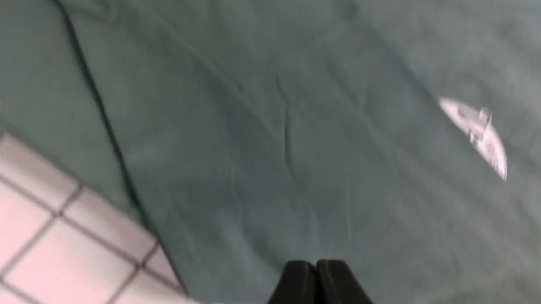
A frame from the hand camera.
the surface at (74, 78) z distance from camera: 28.8 cm
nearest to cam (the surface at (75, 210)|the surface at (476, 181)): the surface at (75, 210)
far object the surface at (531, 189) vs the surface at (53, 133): the surface at (531, 189)
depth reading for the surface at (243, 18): 32.8 cm
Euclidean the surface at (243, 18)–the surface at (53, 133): 13.1 cm
